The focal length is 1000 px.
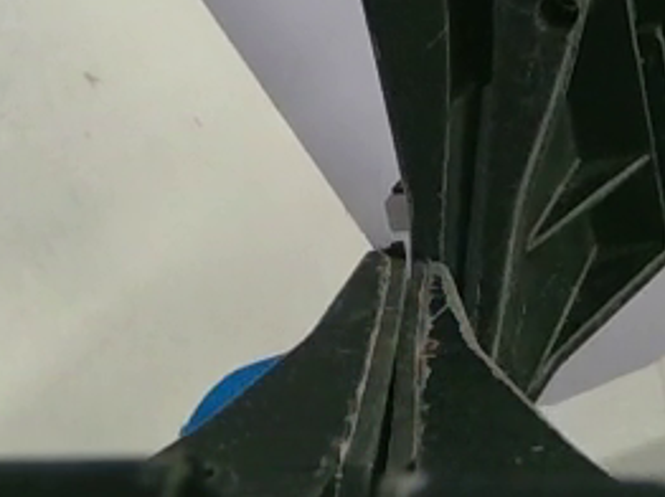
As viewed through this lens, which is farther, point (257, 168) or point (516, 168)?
point (257, 168)

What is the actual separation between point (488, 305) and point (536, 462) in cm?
9.5

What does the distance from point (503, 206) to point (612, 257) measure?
2.04 inches

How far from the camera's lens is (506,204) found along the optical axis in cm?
17.6

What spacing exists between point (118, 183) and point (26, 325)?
0.466 ft

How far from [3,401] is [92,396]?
0.196ft

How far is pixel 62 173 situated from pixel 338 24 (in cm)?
32.2

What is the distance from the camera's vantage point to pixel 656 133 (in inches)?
8.35

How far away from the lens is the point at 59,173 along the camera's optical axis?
0.681 meters

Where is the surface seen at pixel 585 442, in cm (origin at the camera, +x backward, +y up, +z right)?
(-59.3, -11.5, 15.1)

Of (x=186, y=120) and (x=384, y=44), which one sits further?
(x=186, y=120)

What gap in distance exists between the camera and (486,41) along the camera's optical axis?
0.194 meters

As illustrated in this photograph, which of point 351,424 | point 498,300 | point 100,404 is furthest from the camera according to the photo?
point 100,404

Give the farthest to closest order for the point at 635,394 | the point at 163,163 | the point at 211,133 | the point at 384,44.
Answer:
the point at 211,133 > the point at 163,163 > the point at 635,394 > the point at 384,44

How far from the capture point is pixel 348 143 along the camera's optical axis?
0.943m

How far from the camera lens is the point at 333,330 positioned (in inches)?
4.41

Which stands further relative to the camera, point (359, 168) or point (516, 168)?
point (359, 168)

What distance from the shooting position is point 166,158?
2.508ft

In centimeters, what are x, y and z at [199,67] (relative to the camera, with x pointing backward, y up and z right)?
(-84.5, 15.3, -11.1)

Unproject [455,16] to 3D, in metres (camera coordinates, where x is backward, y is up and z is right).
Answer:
(-0.195, 0.046, 0.025)

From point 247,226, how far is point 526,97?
62.9 centimetres

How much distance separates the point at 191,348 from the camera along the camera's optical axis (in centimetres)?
70.5

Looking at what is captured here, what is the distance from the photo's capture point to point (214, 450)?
3.21 inches
